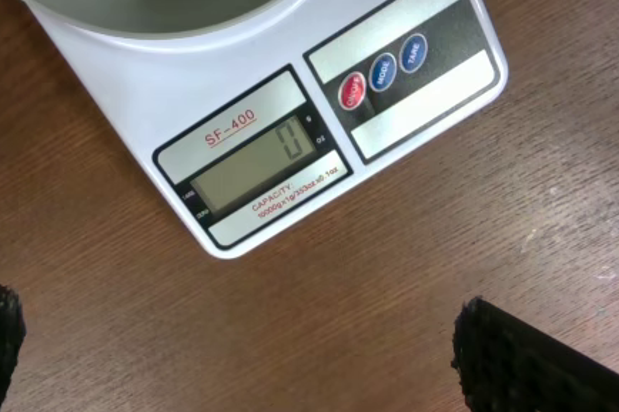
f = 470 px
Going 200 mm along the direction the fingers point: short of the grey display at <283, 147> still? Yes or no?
no
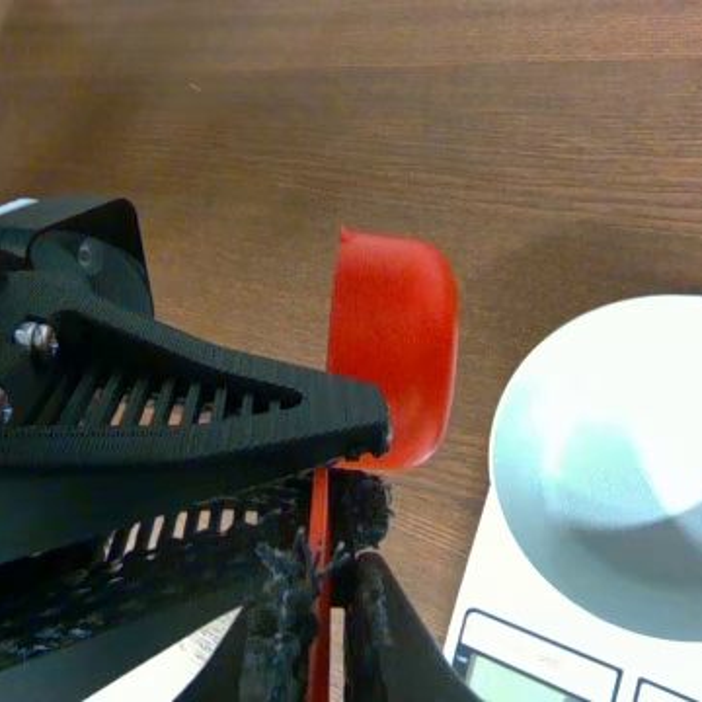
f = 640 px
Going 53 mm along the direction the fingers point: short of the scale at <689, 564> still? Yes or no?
yes
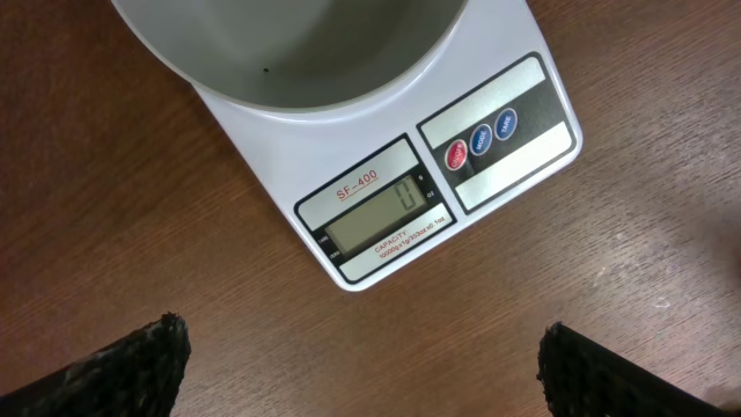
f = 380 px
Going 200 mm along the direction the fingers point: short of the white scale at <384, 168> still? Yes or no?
no
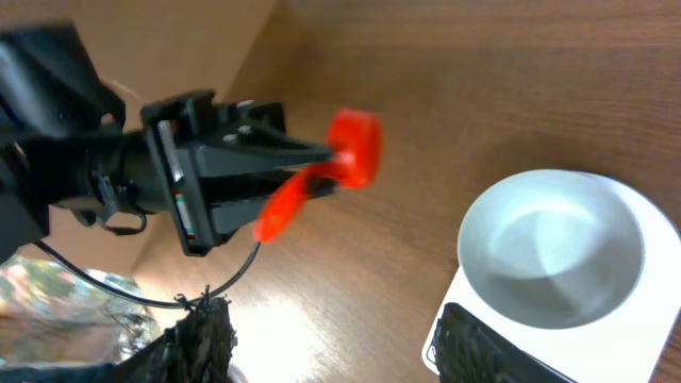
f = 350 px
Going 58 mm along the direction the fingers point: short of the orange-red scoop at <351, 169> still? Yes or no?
yes
